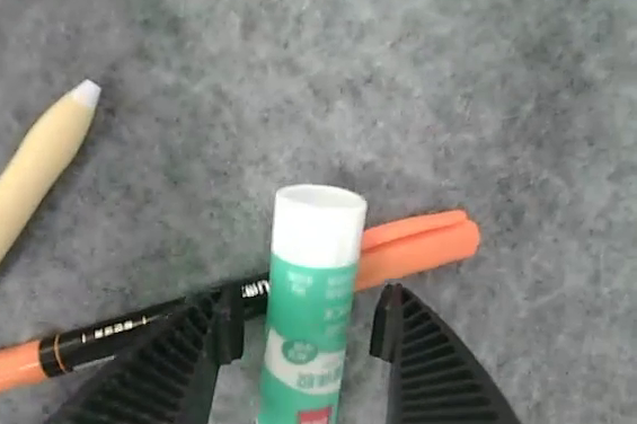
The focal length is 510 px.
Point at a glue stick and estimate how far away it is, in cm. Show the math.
Pixel: (307, 339)
Endpoints: (266, 332), (346, 342)
Size in pixels = sqrt((346 - 266)^2 + (342 - 332)^2) = 81 px
Real size: about 2.0 cm
Distance = focal length * real size / size in pixels = 510 * 2.0 / 81 = 12.6 cm
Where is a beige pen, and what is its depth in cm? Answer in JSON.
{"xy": [11, 200], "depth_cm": 12.8}
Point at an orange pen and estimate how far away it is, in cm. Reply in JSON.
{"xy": [412, 243], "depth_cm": 14.0}
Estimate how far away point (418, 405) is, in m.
0.088
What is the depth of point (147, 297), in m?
0.142
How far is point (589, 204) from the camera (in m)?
0.157
